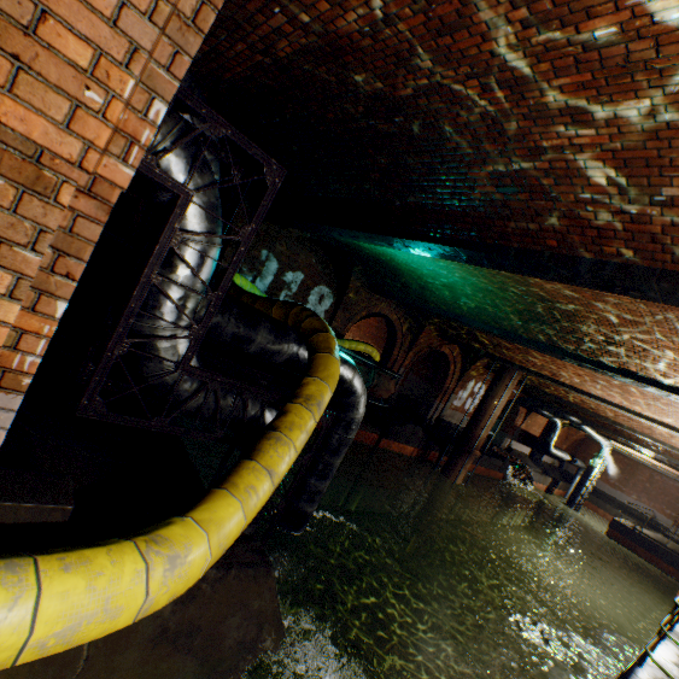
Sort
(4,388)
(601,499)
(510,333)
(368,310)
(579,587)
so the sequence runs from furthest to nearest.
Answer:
(601,499)
(579,587)
(368,310)
(510,333)
(4,388)

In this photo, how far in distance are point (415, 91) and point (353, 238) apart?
4.53 metres

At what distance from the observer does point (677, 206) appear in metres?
3.32

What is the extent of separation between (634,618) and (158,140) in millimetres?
32399

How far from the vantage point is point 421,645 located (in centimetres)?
1214

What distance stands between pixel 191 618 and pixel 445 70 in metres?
4.74

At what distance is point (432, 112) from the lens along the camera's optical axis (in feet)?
13.1

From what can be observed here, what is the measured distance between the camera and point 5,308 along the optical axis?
1361 mm

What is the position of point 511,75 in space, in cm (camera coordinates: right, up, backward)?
(134, 204, -312)

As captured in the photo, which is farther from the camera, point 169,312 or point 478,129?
point 478,129

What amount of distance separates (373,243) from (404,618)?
42.1ft

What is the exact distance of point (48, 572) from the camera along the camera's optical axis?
5.14 ft

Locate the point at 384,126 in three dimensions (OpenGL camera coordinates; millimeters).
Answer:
(521, 2496, -4660)

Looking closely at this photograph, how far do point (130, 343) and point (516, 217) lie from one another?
174 inches

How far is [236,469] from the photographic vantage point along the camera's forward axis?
310 cm

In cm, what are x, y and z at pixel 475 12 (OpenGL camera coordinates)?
(93, 223, -276)

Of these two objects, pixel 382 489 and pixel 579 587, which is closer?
pixel 382 489

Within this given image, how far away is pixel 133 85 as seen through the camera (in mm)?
1327

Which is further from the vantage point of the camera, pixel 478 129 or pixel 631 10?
pixel 478 129

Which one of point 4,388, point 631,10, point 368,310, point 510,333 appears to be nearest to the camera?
point 4,388

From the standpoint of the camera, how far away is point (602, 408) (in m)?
15.9

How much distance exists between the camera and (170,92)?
1.61 metres

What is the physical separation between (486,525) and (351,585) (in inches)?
616
